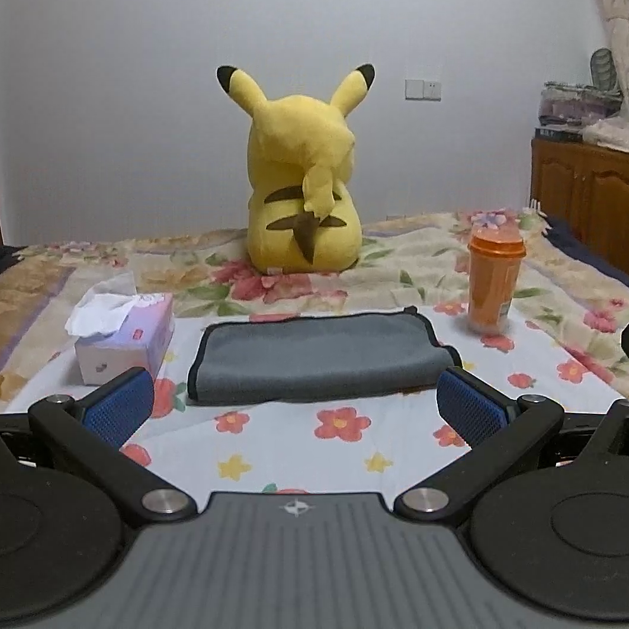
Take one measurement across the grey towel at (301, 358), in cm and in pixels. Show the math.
True size: about 29.2 cm
Endpoints: (190, 367), (450, 347)
Size in the image = sqrt((450 - 190)^2 + (367 - 347)^2) = 261 px
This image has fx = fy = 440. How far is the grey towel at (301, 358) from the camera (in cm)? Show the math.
Distance from the camera = focal length * true size / size in the image = 440 * 29.2 / 261 = 49.2 cm
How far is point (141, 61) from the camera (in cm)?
158.1
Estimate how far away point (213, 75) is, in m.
1.642
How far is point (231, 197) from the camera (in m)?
1.810
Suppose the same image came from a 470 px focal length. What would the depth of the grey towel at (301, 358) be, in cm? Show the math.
Distance from the camera = focal length * true size / size in the image = 470 * 29.2 / 261 = 52.6 cm
